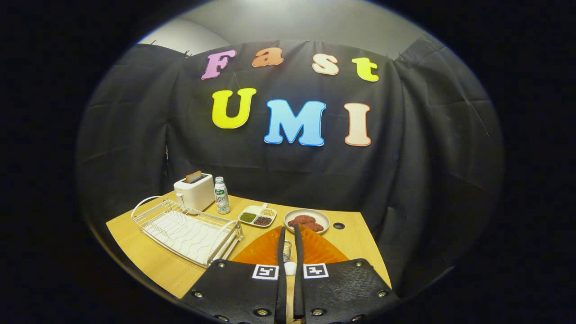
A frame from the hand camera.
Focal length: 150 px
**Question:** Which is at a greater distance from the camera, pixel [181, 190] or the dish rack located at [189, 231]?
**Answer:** pixel [181, 190]

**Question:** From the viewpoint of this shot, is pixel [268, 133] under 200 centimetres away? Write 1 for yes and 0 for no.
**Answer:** 1

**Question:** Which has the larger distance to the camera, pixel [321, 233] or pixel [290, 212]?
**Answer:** pixel [290, 212]

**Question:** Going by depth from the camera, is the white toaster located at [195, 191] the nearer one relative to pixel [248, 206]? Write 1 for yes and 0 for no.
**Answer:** 1

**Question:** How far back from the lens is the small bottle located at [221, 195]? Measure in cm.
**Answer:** 57.8 centimetres

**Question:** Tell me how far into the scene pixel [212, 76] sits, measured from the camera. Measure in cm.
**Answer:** 73.7 centimetres

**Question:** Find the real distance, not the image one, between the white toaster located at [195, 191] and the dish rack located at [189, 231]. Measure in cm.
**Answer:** 20.4 centimetres

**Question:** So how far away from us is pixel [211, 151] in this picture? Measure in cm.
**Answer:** 84.8 centimetres

